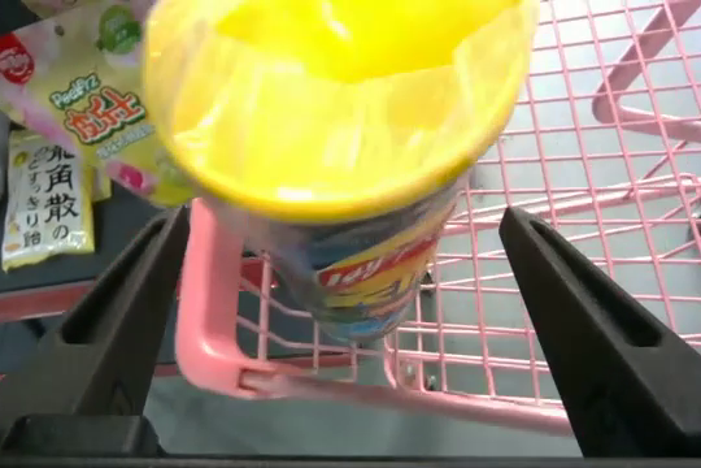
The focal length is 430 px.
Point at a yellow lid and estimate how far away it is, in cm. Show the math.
Location: (330, 103)
Edge pixels: (149, 111), (510, 111)
Size in the image = 510 - 149 = 361 px
Physical size ≈ 5.9 cm
Distance from the camera = focal length * physical size / size in the image = 430 * 5.9 / 361 = 7.0 cm
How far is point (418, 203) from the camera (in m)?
0.07
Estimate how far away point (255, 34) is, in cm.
7.2
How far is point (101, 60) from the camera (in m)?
0.32
